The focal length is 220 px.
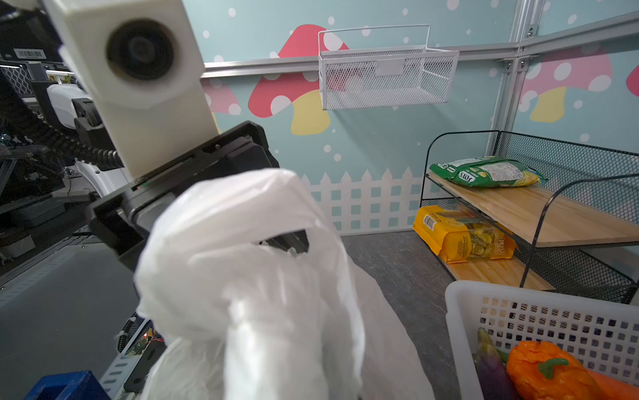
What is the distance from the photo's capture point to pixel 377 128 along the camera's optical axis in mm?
608

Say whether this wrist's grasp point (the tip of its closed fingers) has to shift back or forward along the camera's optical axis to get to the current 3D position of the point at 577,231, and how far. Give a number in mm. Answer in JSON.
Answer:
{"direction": "forward", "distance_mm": 201}

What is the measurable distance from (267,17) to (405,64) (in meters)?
0.334

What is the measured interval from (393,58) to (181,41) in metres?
0.415

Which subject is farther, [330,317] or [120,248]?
[120,248]

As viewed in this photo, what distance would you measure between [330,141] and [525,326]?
493mm

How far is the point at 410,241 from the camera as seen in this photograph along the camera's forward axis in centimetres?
58.1

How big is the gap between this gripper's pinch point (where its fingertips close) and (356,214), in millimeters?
614

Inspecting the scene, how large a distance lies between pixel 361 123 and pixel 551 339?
50.2cm

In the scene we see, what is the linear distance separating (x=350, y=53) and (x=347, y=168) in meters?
0.268

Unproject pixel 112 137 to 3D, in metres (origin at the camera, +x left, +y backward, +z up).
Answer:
(0.085, -0.094, 0.021)

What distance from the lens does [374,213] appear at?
27.39 inches

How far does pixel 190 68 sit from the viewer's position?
87 millimetres

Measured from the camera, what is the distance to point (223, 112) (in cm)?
58.0

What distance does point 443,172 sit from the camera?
500 mm

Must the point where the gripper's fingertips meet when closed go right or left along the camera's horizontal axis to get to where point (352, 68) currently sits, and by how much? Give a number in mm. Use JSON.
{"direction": "right", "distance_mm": 72}

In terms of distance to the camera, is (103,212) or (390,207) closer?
(103,212)

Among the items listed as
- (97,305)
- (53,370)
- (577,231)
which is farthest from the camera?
(97,305)

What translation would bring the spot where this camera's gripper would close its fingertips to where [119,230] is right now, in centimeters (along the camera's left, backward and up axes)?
(9.7, -1.8, 3.2)

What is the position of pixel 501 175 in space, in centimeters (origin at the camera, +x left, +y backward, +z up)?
(-35.1, -42.0, 2.8)

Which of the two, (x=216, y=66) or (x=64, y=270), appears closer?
(x=216, y=66)

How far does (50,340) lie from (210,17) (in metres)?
0.671

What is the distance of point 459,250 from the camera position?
0.467m

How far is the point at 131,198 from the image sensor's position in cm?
10.5

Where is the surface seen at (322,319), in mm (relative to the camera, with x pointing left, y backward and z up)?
(-2, -67, -36)

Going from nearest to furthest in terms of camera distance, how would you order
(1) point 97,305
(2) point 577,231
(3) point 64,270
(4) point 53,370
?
1. (2) point 577,231
2. (4) point 53,370
3. (1) point 97,305
4. (3) point 64,270

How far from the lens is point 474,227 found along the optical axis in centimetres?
47.2
